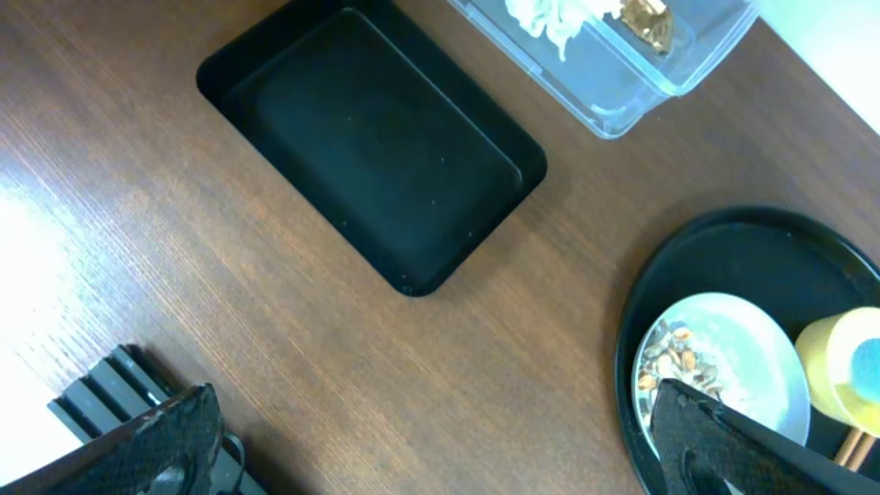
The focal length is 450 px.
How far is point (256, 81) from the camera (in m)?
0.408
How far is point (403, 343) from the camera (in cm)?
38.8
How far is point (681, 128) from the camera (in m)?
0.488
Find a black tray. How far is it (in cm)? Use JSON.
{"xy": [410, 160], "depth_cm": 42.1}
